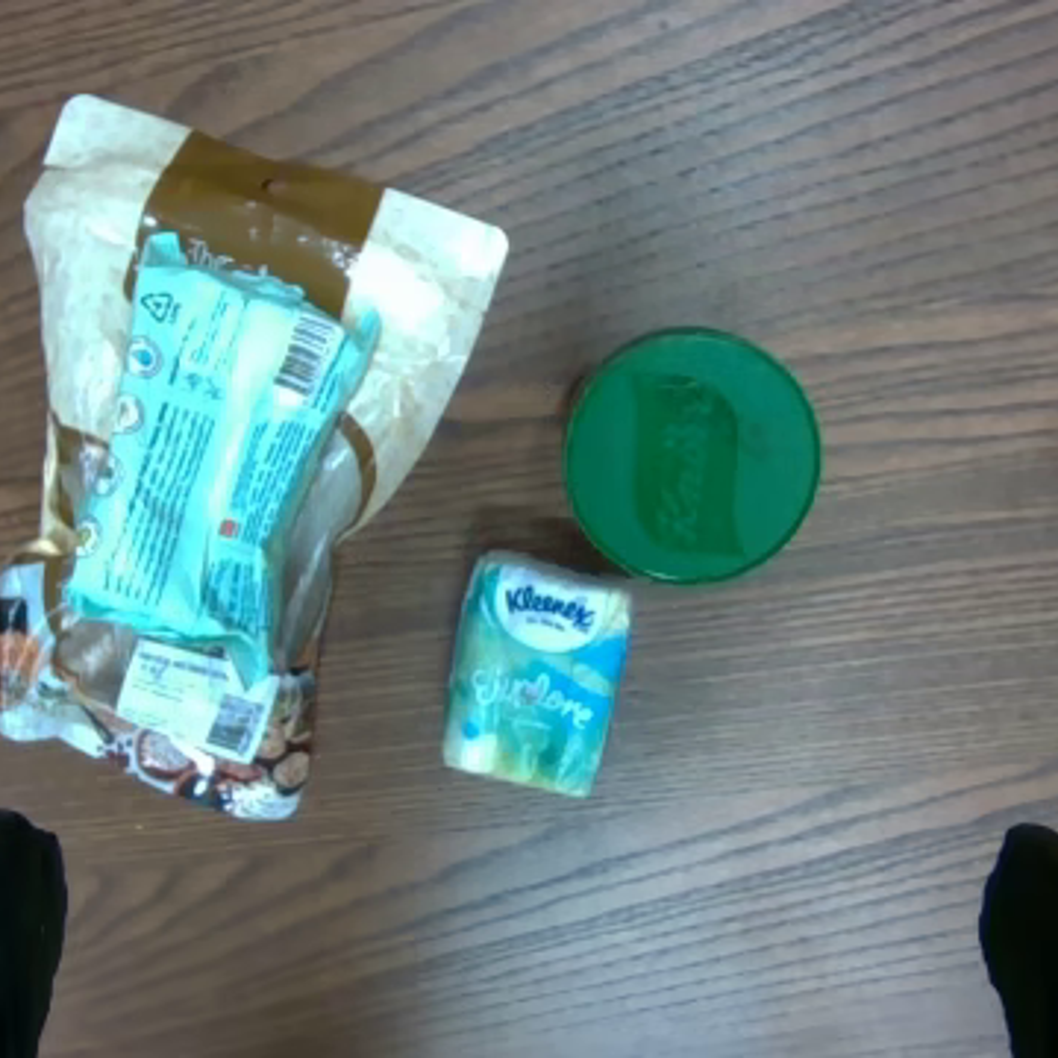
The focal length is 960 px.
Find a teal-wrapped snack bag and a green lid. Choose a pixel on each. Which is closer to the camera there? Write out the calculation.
Teal-wrapped snack bag: pixel (545, 630), depth ≈ 31.5 cm
Green lid: pixel (695, 439), depth ≈ 24.1 cm
Compare the depths: 24.1 < 31.5
Closer to the camera: green lid
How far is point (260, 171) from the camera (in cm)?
31.3
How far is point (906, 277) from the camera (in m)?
0.306
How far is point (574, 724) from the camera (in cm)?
32.0
